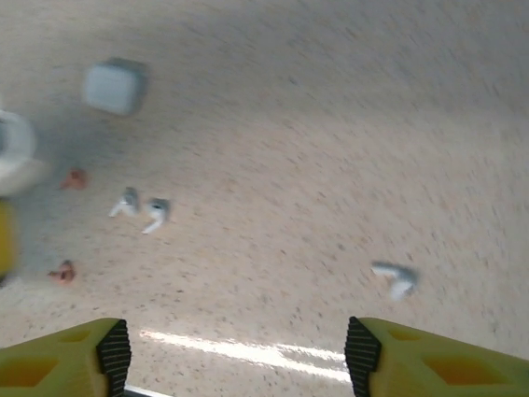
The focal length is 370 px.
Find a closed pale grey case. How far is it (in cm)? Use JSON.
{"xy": [115, 86], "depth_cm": 34.4}
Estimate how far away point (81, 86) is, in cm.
38.0
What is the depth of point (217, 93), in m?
0.329
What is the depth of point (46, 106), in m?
0.395
